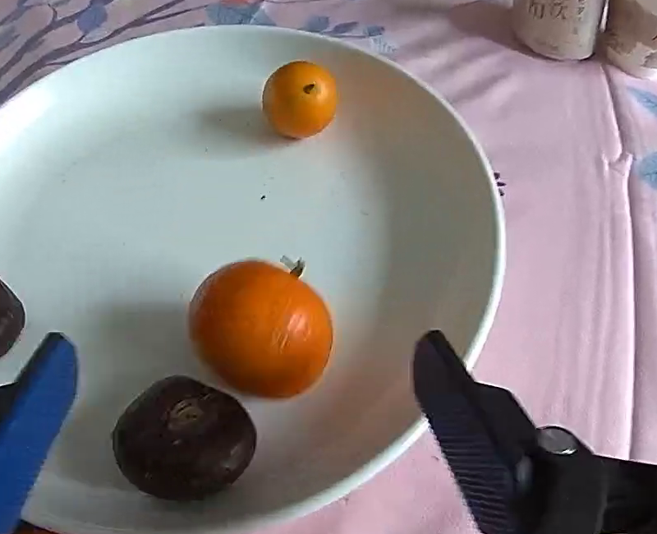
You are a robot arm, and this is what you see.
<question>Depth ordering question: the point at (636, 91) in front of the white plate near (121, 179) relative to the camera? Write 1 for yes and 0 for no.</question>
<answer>0</answer>
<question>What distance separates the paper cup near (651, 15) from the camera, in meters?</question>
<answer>Around 0.245 meters.</answer>
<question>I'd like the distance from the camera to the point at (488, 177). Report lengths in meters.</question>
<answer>Around 0.187 meters.</answer>
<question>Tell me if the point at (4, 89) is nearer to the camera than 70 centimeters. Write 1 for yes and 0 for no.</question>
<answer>1</answer>
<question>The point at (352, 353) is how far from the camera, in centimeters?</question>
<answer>Around 17.8 centimeters.</answer>
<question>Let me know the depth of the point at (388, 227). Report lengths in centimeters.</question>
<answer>Around 21.0 centimeters.</answer>
